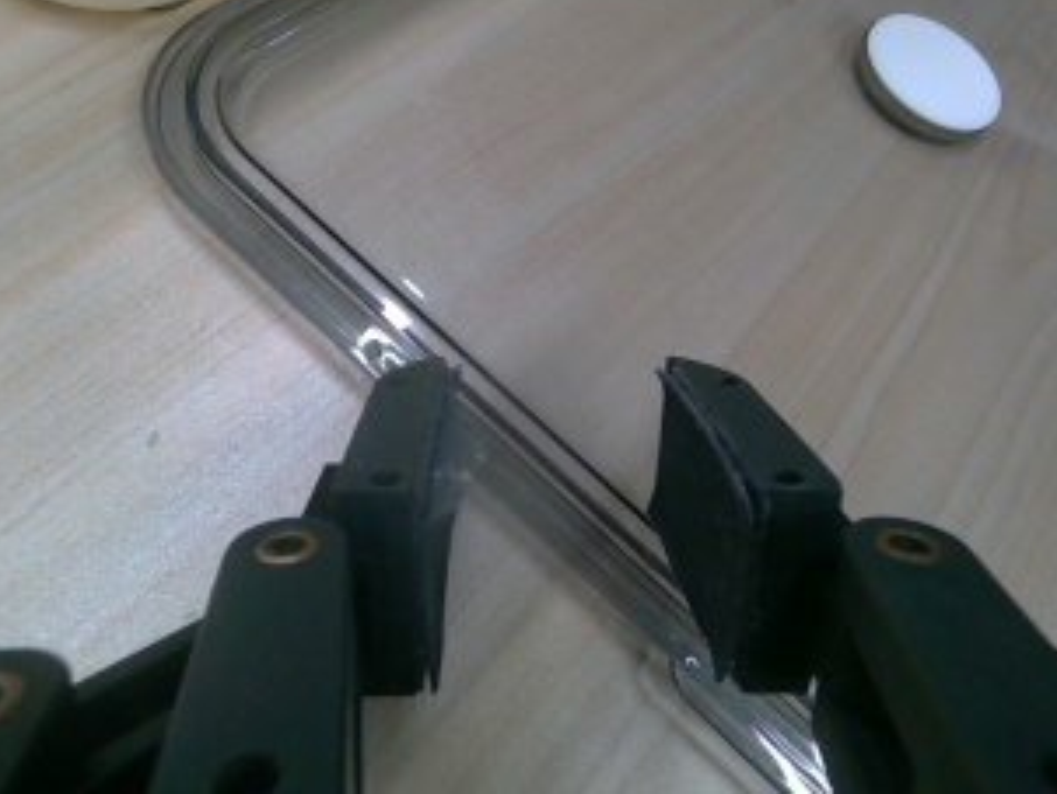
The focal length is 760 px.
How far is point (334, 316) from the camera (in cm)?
12.1
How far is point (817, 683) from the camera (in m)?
0.073
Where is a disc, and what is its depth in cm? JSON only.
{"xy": [929, 71], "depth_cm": 17.6}
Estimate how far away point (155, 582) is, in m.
0.099
